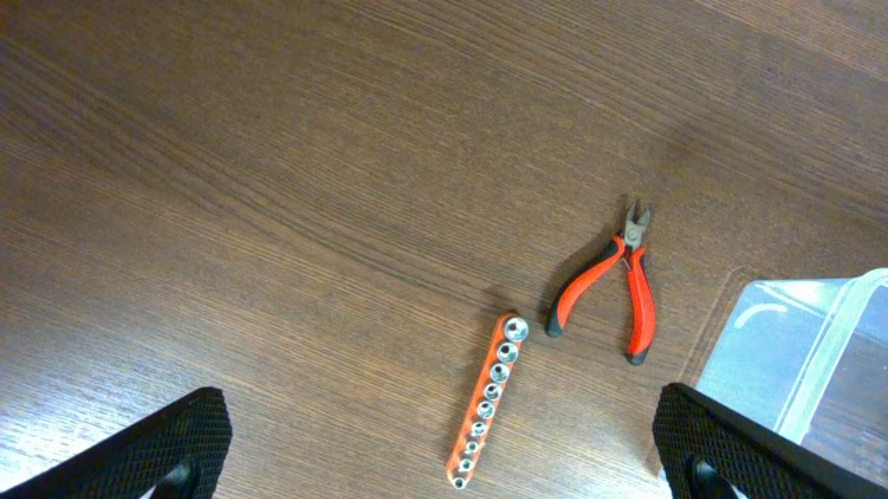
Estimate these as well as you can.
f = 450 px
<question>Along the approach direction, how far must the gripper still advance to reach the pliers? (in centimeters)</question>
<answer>21.1 cm.</answer>
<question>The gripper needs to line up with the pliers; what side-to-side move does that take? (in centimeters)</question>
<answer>Right by 12.5 cm.</answer>
